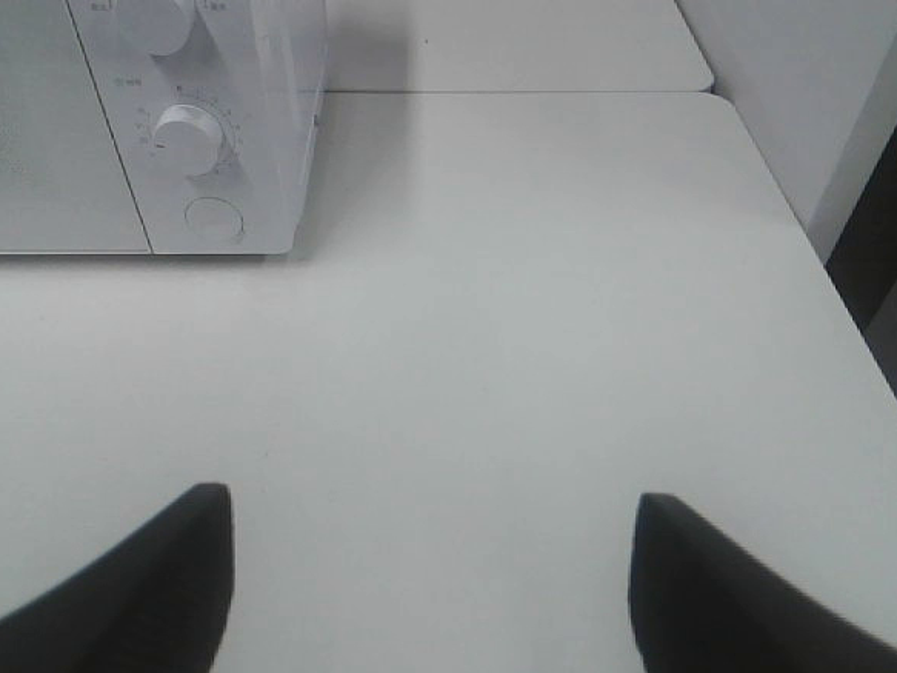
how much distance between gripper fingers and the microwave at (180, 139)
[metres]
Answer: 0.38 m.
